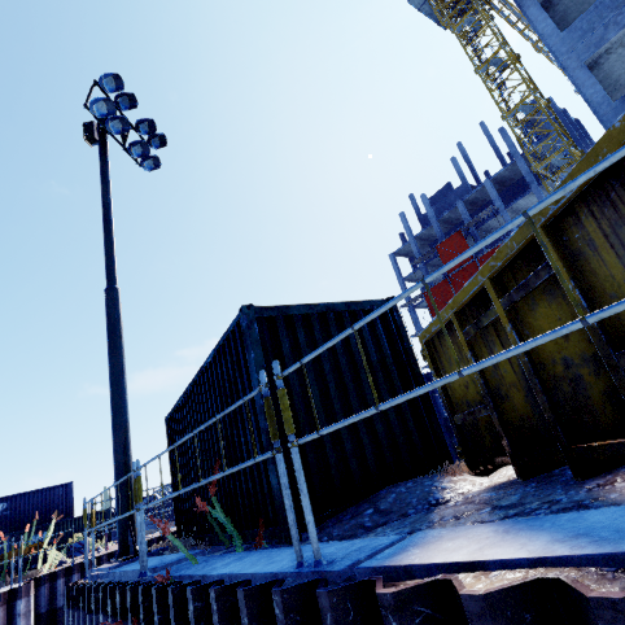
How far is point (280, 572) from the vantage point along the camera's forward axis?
10.2 feet

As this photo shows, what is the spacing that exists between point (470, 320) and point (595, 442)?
4.90ft

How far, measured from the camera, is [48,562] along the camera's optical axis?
62.8 feet

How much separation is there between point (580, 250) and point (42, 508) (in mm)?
40502

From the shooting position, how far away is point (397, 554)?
250 centimetres

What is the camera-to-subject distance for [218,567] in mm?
4339

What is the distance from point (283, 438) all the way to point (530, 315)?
3.00 m

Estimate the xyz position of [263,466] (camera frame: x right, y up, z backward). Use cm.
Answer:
(-52, -170, -491)

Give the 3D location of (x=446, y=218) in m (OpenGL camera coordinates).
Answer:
(16.70, 11.74, -49.19)

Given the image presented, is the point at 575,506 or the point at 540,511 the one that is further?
the point at 540,511

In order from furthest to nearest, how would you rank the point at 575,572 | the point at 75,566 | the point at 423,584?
the point at 75,566
the point at 423,584
the point at 575,572

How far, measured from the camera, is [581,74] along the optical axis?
1472 centimetres

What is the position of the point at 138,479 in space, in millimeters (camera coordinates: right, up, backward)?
(-2376, -2263, -6206)

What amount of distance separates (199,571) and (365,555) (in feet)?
8.27

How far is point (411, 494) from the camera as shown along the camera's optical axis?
4.24 metres

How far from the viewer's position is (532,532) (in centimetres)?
203

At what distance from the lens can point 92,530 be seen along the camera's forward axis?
9.15 m

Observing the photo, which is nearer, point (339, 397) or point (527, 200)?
point (339, 397)

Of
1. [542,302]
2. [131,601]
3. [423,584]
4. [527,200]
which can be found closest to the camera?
[423,584]

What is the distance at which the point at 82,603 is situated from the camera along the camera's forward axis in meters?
7.37

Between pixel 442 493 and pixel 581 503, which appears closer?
pixel 581 503

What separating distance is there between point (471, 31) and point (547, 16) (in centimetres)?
2125

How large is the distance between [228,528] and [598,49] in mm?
19528
